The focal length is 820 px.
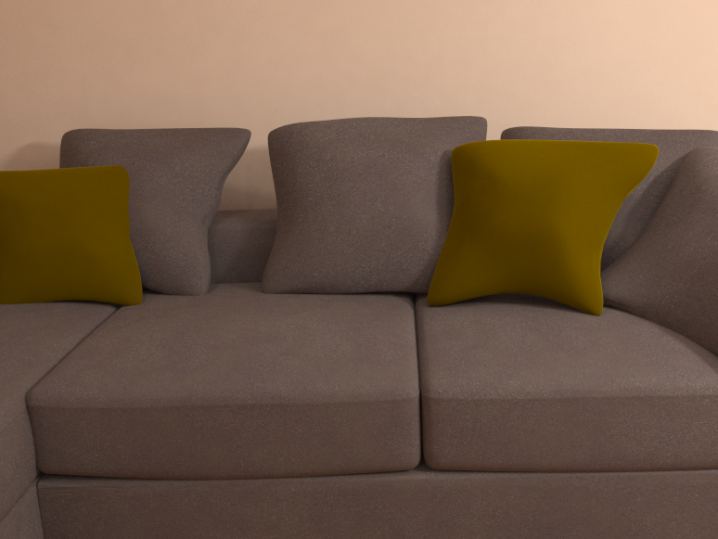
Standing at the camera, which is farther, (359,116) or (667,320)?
(359,116)

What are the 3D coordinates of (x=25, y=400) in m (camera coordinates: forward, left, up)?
(2.10, 0.84, -0.33)

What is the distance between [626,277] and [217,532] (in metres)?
1.33

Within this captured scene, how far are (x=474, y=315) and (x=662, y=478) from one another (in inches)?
26.9

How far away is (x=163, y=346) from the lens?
90.2 inches

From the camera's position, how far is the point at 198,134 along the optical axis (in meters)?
3.00

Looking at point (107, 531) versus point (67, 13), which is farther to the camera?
point (67, 13)

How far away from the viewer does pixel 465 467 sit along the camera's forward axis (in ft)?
6.83

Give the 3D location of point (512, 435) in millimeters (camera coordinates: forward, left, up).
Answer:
(2040, -379, -409)

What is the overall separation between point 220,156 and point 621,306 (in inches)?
58.0

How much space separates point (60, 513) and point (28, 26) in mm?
2004

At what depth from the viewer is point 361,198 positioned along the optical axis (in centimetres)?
268

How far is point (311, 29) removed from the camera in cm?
320

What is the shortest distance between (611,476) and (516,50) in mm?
1773

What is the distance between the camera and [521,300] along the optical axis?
255 centimetres

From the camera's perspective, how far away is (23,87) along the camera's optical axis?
10.9ft

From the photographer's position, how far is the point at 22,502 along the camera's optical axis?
208cm

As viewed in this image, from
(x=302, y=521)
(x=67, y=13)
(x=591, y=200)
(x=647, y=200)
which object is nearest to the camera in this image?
(x=302, y=521)

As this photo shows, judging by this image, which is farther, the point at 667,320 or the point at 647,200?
the point at 647,200

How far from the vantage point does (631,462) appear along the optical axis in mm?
2047

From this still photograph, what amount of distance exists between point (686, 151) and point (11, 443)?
2110mm

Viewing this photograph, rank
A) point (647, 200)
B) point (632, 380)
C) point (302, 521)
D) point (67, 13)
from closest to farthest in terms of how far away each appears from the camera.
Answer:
point (632, 380) → point (302, 521) → point (647, 200) → point (67, 13)

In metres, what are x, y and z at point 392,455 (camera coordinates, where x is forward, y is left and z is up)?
(2.08, -0.09, -0.47)
